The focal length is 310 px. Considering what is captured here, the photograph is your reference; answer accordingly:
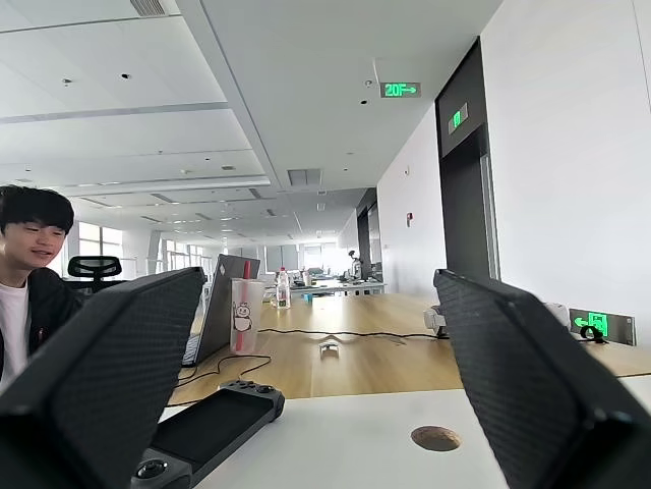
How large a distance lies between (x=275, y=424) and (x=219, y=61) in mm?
2559

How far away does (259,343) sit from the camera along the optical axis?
0.80 metres

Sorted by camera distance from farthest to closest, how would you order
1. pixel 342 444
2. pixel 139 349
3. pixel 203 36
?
pixel 203 36
pixel 342 444
pixel 139 349

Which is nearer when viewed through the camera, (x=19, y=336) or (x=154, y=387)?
(x=154, y=387)

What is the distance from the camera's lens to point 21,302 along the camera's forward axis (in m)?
0.83

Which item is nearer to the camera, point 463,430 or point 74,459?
point 74,459

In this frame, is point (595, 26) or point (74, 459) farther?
point (595, 26)

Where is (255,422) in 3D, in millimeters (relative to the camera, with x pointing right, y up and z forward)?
(-78, -177, 339)

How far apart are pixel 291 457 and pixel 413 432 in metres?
0.13

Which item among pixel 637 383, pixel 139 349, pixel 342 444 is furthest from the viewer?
pixel 637 383

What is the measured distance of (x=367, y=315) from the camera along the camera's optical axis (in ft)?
3.70

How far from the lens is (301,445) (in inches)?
12.90

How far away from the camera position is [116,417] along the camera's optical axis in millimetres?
58

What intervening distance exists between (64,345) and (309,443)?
1.092 ft

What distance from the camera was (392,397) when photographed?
42.7 cm

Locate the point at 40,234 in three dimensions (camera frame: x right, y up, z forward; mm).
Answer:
(-746, 68, 800)

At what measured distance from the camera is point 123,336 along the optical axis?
0.201ft

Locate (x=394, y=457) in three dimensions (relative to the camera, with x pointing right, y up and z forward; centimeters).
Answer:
(6.6, -19.0, 29.8)

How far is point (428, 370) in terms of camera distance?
0.53 meters

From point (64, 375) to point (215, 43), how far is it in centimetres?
259.5

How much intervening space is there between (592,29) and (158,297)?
2.05 m

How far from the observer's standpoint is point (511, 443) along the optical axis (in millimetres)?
63

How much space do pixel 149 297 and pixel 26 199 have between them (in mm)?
1040
